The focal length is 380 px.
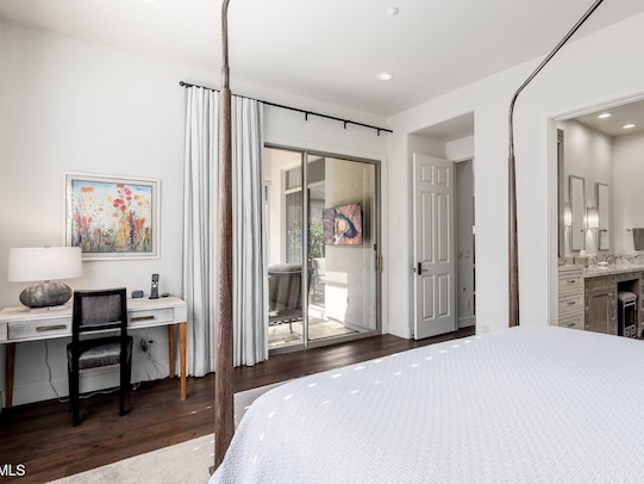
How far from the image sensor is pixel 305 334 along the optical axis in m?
4.26

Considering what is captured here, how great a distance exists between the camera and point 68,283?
9.78 feet

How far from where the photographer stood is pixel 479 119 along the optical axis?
3832 millimetres

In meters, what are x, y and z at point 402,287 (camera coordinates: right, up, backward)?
(0.99, -0.56, -4.68)

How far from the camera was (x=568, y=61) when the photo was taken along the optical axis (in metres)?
3.14

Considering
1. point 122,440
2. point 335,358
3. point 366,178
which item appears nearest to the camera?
point 122,440

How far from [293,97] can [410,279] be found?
2.49 metres

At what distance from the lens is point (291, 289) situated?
423 cm

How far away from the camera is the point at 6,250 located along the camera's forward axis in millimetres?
2744

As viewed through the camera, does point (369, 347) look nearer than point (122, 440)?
No

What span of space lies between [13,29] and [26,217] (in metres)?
1.38

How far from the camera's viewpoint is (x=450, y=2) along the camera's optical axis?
2.57 metres

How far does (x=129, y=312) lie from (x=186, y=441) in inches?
39.8

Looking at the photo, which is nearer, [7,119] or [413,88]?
[7,119]

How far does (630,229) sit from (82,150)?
6.65m

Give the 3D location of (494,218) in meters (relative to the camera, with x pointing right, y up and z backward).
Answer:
(1.68, 0.23, -3.74)

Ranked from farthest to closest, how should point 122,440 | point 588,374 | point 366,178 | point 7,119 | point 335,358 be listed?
point 366,178
point 335,358
point 7,119
point 122,440
point 588,374

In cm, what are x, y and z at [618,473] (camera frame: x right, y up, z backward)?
(56, -44, -73)

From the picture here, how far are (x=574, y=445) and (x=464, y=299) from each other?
477 centimetres

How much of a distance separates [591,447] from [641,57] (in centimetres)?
309

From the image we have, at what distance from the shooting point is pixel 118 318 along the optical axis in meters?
2.62

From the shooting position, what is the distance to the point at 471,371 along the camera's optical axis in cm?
130

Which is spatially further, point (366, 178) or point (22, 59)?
point (366, 178)
